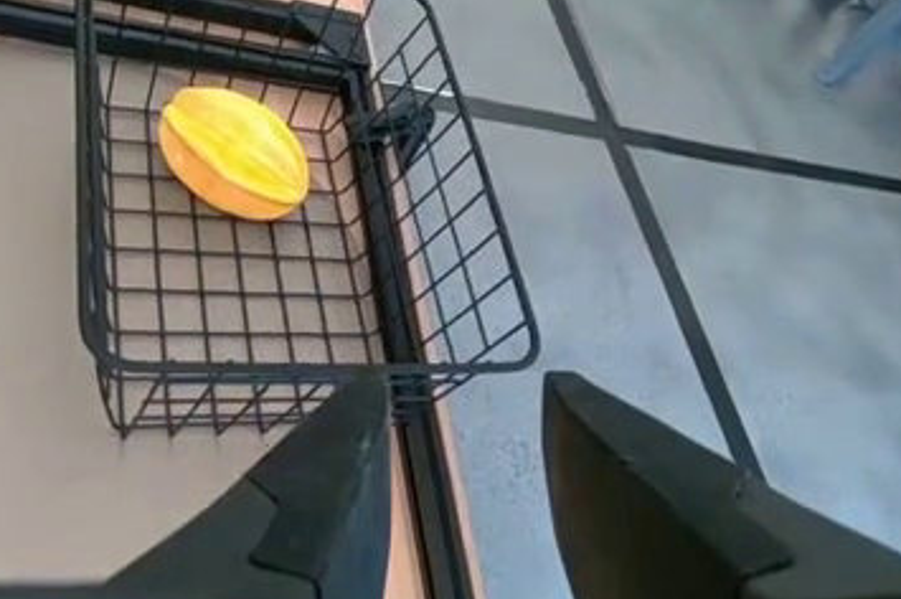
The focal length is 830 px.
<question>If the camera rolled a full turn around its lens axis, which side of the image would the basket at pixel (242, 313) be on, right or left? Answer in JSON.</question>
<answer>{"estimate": "left"}</answer>
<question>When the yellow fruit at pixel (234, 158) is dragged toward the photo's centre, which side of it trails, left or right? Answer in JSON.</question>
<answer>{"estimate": "left"}</answer>
